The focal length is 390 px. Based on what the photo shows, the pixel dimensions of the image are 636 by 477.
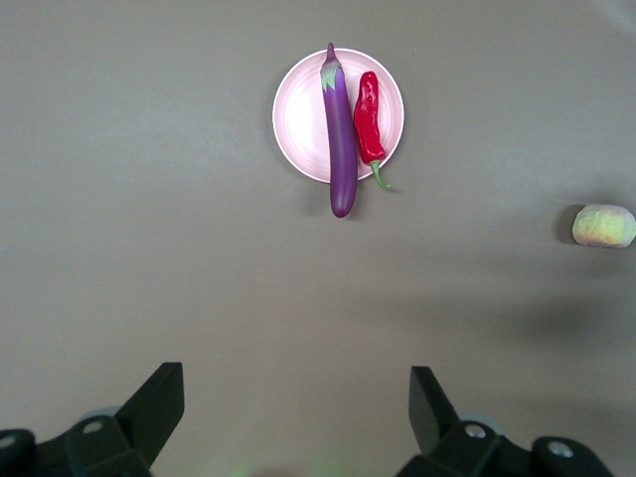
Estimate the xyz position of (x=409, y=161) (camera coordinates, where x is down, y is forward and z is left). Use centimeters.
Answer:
(-13.0, 61.5, -14.2)

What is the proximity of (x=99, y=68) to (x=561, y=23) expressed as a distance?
719mm

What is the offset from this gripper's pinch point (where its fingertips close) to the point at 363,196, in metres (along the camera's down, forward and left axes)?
(-0.137, 0.459, -0.078)

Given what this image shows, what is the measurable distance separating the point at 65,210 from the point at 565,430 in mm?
936

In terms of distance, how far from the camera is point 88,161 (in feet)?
2.036

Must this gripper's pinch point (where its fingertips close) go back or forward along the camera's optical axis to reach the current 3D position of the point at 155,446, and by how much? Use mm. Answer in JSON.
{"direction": "back", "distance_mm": 37}

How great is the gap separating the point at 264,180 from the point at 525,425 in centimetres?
61.8

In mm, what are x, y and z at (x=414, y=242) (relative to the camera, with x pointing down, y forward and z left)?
(0, 632, -154)

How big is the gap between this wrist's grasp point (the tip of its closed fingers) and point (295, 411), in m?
0.562

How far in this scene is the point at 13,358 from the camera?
667mm

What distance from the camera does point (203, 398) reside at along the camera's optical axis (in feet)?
2.208

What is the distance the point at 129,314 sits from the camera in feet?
2.147

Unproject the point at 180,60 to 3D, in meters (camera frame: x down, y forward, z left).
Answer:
(-0.286, 0.598, 0.220)

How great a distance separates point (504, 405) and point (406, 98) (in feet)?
1.794

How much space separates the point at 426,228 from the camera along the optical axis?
628 mm

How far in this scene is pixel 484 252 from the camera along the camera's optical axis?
0.632 metres

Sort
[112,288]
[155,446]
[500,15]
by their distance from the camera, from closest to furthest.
[155,446]
[500,15]
[112,288]

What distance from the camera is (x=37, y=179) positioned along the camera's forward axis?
0.625 meters

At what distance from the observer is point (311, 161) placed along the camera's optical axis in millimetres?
605

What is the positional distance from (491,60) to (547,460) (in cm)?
63.8

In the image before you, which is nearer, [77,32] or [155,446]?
[155,446]

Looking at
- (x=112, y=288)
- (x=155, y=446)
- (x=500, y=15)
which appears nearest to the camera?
(x=155, y=446)

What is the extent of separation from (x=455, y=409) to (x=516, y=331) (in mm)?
172

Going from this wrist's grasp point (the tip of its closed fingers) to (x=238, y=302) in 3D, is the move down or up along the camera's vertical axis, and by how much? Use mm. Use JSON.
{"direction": "down", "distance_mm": 38}

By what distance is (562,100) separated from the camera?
59.9cm

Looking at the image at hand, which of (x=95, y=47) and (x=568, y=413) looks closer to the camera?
(x=95, y=47)
